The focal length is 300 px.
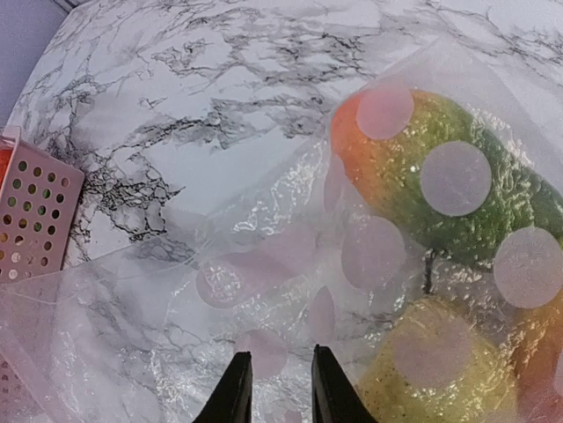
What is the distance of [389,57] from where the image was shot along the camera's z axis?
0.584ft

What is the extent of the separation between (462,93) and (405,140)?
9.7 cm

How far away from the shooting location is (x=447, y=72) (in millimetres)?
162

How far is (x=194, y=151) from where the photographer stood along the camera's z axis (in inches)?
8.31

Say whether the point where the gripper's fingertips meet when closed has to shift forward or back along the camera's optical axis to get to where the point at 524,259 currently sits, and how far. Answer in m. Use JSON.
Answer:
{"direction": "back", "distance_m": 0.021}

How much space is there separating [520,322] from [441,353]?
0.092 ft

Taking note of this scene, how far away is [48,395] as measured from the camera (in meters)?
0.212

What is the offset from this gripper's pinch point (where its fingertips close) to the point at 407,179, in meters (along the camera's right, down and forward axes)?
(0.046, -0.062, 0.009)

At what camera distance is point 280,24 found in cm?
21.7

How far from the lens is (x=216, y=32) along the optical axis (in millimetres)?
239

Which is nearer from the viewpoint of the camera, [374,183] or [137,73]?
[374,183]

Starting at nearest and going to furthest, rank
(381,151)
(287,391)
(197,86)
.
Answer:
(381,151) → (287,391) → (197,86)

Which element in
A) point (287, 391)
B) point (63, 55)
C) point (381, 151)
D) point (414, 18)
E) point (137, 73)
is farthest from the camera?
point (63, 55)

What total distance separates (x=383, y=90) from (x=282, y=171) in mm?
85

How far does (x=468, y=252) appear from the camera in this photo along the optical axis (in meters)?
0.087

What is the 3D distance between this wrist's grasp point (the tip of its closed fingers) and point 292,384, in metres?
0.074

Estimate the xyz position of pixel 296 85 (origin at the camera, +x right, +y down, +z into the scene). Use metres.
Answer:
(0.015, -0.085, 0.196)

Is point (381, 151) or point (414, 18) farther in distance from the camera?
point (414, 18)

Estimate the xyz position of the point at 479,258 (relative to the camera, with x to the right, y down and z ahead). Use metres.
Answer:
(0.068, 0.016, 0.084)

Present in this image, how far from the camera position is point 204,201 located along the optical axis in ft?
0.649

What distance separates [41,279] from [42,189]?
0.270 feet

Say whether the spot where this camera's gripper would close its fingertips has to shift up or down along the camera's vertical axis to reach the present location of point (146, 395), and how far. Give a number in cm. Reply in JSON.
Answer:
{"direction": "down", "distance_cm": 8.4}

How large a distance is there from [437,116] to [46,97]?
0.494 metres

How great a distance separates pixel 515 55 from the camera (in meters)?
0.147

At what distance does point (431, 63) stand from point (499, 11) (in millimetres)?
93

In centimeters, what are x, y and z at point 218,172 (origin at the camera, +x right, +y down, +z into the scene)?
(-3.8, -2.5, 20.0)

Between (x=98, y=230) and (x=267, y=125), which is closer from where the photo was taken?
(x=267, y=125)
